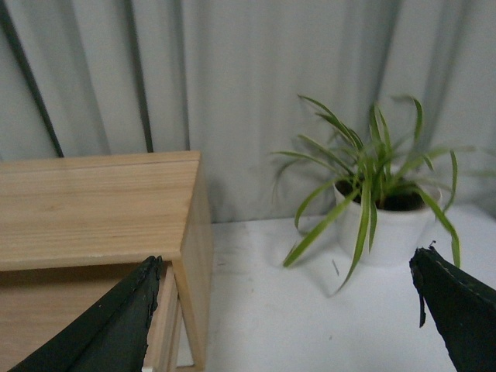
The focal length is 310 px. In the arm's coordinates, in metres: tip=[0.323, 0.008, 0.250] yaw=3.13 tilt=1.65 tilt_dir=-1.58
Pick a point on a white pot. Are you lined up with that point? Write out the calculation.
White pot: at (380, 218)
Going straight down, the gripper lands: below the image
Gap right in the image ≈ 0.190 m
Gap up in the image ≈ 0.333 m
Image right, in the arm's axes = (cos(yaw), sin(yaw)) = (cos(3.13), sin(3.13)) = (-1.000, 0.012)
Image up, in the arm's axes = (-sin(yaw), cos(yaw)) = (-0.012, -1.000)
Move = gap right × image right + gap up × image up = 0.190 × (-1.000, 0.012) + 0.333 × (-0.012, -1.000) = (-0.194, -0.331) m
New position = tip + move = (0.323, 0.008) + (-0.194, -0.331) = (0.129, -0.323) m
Distance to move = √((-0.194)² + (-0.331)²) = 0.384 m
Lined up (within 0.02 m)? 0.384 ≥ 0.02, so no
